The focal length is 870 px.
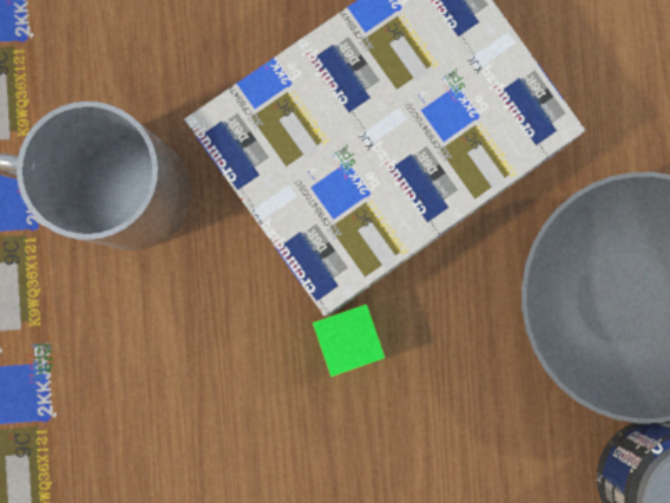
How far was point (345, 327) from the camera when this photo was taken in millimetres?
565

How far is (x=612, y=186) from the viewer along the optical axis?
0.556 meters

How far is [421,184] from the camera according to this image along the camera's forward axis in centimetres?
54.4

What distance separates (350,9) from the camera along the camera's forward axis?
553 millimetres

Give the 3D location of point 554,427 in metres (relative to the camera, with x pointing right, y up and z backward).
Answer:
(0.152, -0.122, -0.591)

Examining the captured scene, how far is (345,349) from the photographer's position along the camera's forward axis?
564 mm

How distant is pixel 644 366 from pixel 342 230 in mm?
230

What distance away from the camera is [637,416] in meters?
0.538

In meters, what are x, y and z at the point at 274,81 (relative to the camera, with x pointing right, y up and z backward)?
(-0.037, 0.106, -0.552)

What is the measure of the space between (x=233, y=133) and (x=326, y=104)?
6.0 centimetres

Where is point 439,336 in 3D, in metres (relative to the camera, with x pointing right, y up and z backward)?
(0.072, -0.059, -0.599)

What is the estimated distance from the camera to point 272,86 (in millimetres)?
552

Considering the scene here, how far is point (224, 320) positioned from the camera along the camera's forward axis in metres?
0.606

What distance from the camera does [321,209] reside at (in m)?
0.545

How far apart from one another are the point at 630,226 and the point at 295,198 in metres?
0.233
